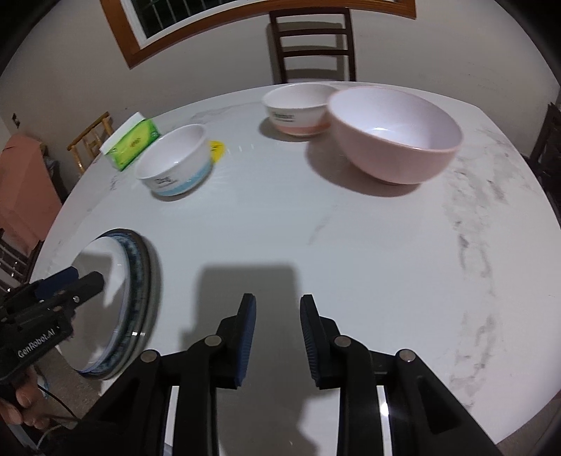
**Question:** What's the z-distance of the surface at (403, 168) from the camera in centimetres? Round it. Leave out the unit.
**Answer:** 16

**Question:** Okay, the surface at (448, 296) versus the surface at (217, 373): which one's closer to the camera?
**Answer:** surface at (217, 373)

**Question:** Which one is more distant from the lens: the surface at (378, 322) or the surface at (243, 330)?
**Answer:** surface at (378, 322)

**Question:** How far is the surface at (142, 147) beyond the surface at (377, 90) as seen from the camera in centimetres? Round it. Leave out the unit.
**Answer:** 20

